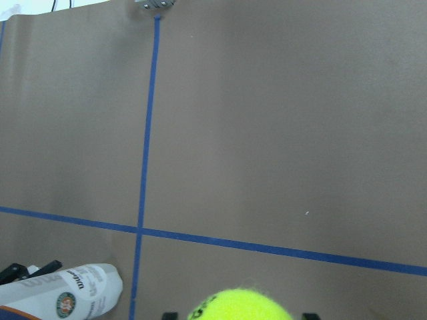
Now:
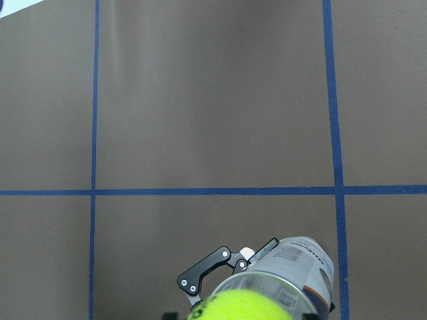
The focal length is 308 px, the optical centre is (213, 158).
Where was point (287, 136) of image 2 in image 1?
[114, 183]
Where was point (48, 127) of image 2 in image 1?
out of view
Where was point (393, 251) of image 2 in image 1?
[164, 281]
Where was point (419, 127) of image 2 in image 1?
[192, 191]
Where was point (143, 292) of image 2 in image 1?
out of view
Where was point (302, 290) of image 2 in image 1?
out of view
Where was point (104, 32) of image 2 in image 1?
out of view
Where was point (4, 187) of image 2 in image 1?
out of view
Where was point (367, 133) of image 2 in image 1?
[162, 190]
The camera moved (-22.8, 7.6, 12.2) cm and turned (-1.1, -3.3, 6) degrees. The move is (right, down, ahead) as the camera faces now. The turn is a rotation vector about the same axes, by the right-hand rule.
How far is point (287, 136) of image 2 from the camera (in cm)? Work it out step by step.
In image 1: (114, 183)
Lens distortion: small
With the camera's turn undone = (114, 183) rotated by (1.1, 3.3, -6) degrees = (136, 186)
Disparity in x = 136 - 287 = -151 px
Pixels from centre = 136 - 213 = -77 px
Depth = (focal length · move right - pixels from centre · move ahead) / disparity = (308 · (-22.8) - (-77) · 12.2) / (-151) = (-7022.4 - (-939.4)) / (-151) = -6083 / (-151) = 40.3 cm
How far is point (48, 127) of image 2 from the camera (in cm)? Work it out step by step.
In image 1: out of view, so can't triangulate
Estimated depth ≈ 60.5 cm
